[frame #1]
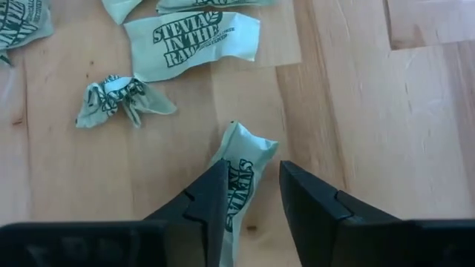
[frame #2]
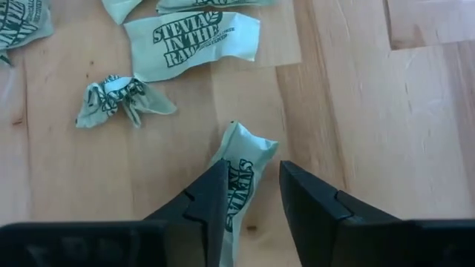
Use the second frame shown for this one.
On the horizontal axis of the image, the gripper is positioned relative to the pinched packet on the right.
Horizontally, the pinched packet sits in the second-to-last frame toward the left.
